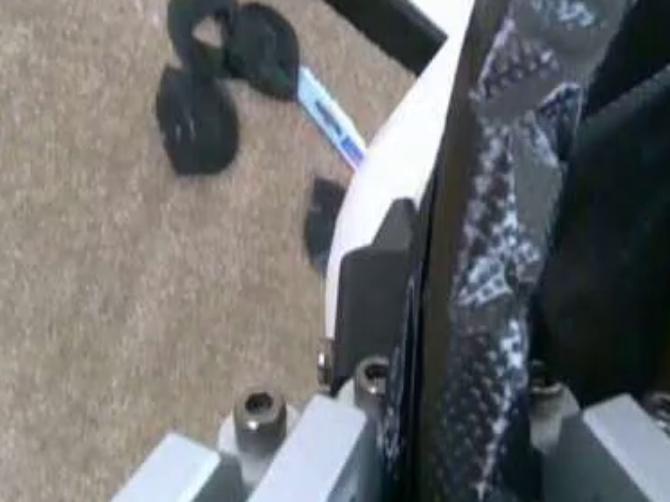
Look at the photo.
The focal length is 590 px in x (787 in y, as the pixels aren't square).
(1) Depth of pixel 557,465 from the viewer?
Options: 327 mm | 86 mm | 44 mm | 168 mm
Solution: 86 mm
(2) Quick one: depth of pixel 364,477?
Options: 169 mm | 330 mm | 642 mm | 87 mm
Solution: 87 mm
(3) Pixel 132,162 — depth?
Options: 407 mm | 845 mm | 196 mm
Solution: 407 mm
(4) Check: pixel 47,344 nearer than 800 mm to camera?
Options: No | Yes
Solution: Yes
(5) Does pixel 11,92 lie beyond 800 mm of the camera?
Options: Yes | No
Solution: No
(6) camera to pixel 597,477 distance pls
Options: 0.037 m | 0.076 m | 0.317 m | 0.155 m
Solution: 0.076 m
